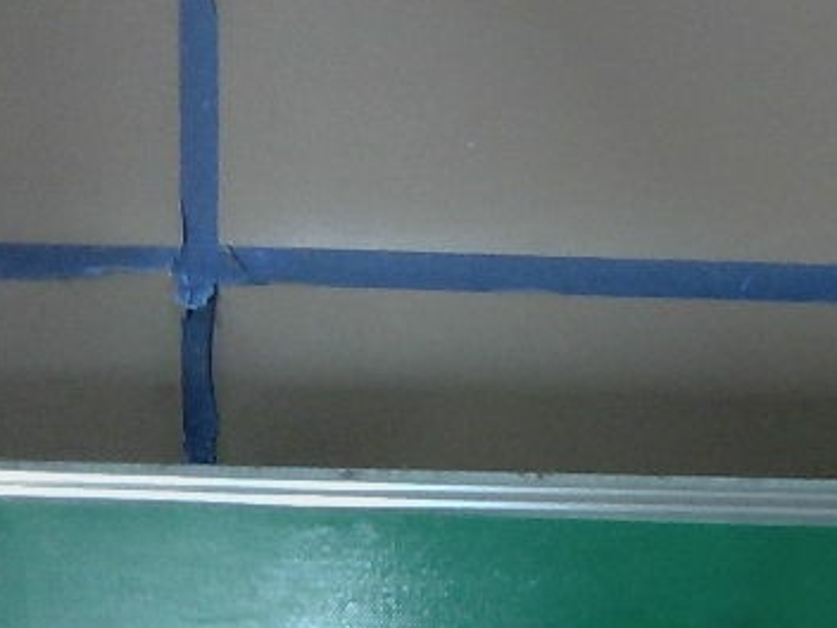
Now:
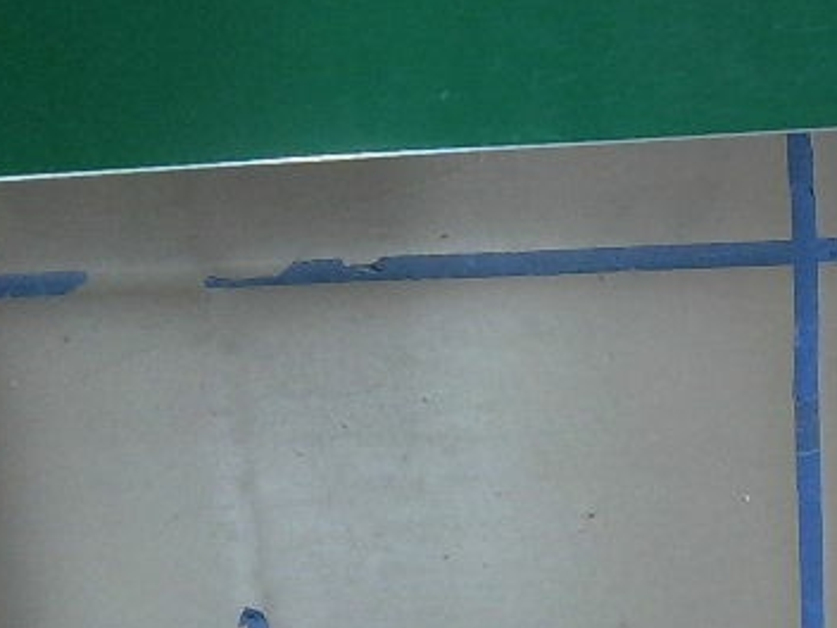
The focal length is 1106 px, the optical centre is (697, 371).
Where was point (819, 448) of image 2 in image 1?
out of view
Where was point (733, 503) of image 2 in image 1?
out of view
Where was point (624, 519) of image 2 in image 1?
out of view
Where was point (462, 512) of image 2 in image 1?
out of view
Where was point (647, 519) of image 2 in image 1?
out of view
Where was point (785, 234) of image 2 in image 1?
out of view
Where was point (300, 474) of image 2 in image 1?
out of view
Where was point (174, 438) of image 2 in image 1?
out of view
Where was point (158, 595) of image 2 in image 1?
out of view
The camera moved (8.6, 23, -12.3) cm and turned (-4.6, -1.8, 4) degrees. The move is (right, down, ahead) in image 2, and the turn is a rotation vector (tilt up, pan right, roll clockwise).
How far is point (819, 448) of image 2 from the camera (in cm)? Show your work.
In image 1: out of view, so can't triangulate
Depth by eye ≈ 46.4 cm
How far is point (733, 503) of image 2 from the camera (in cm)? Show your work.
In image 1: out of view, so can't triangulate
Depth by eye ≈ 47.1 cm
